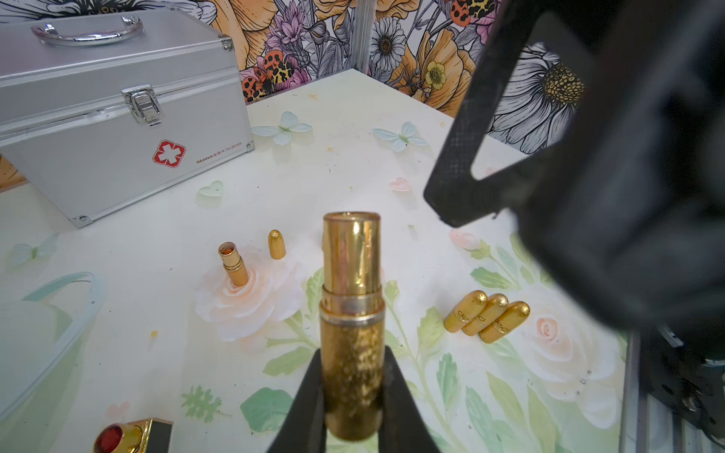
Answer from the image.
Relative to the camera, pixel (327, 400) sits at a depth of 0.07 m.
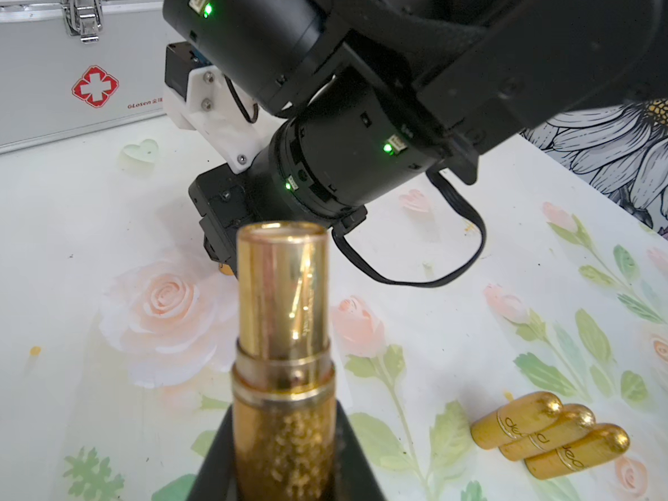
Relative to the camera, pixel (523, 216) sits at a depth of 0.49 m.
